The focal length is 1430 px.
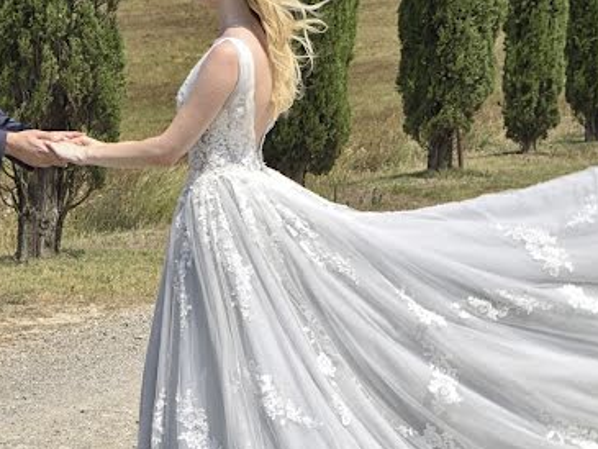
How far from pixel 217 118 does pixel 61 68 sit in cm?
728

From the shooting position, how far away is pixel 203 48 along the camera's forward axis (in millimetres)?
45865

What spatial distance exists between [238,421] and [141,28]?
166 feet

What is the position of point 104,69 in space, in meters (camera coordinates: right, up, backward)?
(-1.71, 1.36, -12.49)

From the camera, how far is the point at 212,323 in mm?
5155

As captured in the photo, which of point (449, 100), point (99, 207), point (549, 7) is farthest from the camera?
point (549, 7)

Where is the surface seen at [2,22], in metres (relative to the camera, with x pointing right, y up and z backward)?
(-2.53, 1.72, -12.08)

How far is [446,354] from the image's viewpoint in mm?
5079

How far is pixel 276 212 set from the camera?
5254 millimetres

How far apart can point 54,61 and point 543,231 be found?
304 inches

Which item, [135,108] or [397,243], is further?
[135,108]

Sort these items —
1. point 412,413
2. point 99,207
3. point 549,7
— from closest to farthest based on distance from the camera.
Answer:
1. point 412,413
2. point 99,207
3. point 549,7

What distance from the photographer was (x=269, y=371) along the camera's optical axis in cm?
504

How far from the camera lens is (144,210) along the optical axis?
54.1 feet

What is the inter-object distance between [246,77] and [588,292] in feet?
4.78

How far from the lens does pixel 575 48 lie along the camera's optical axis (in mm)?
25902

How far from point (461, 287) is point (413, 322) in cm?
22

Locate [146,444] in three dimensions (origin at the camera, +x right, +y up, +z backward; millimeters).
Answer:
(-564, -815, -5299)

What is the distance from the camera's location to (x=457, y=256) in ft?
17.1

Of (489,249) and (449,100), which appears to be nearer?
(489,249)

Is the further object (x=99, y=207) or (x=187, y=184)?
(x=99, y=207)

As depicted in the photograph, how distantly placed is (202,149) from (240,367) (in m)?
0.86

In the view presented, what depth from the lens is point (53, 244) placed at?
12.9m
